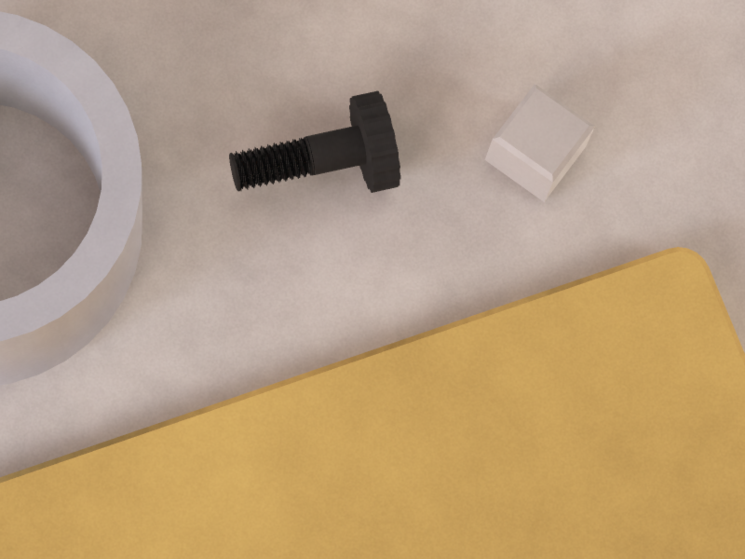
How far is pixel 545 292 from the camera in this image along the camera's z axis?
0.80 meters

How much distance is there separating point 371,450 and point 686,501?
0.299ft

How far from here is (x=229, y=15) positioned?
0.83m

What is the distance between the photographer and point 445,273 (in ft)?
2.67

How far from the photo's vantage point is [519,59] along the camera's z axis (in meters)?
0.83

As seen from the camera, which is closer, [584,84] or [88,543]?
[88,543]

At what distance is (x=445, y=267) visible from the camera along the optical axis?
2.672 ft

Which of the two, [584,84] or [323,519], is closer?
[323,519]

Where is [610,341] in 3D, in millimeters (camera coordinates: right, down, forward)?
(69, 18, 799)

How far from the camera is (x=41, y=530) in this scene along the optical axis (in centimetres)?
77.2

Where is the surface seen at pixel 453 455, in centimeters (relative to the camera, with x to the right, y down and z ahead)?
(2.3, 5.0, 78.7)

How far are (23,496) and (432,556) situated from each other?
116mm

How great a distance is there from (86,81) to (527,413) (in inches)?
6.18

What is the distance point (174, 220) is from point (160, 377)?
0.05 m

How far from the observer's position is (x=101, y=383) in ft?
2.61

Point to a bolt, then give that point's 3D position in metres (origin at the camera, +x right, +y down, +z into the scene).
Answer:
[330,151], at (-0.012, -0.037, 0.801)

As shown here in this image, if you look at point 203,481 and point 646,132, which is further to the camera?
point 646,132

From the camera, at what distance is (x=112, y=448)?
0.78 meters
